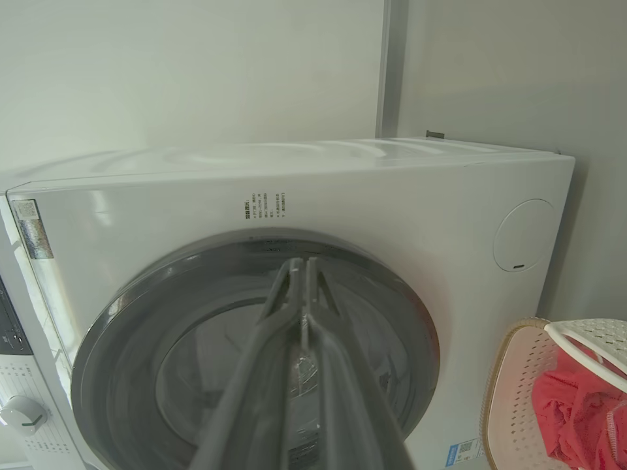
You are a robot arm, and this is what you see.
(1) How long would a straight line from the spot at x=452, y=114 to the basket at x=510, y=392 be?
Solution: roughly 57.9 centimetres
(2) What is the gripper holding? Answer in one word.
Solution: Nothing
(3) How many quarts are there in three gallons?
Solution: 12 quarts
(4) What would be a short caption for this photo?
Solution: Gripper facing a white washing machine
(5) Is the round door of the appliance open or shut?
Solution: Shut
(6) Distance of the spot at x=292, y=51 relative to the spot at x=95, y=147?
Solution: roughly 55.5 centimetres
(7) Please tell me whether the basket at x=510, y=392 or the spot at x=80, y=327 is farther from the camera.
Solution: the basket at x=510, y=392
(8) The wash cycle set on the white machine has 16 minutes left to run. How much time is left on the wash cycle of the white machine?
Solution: 16 minutes
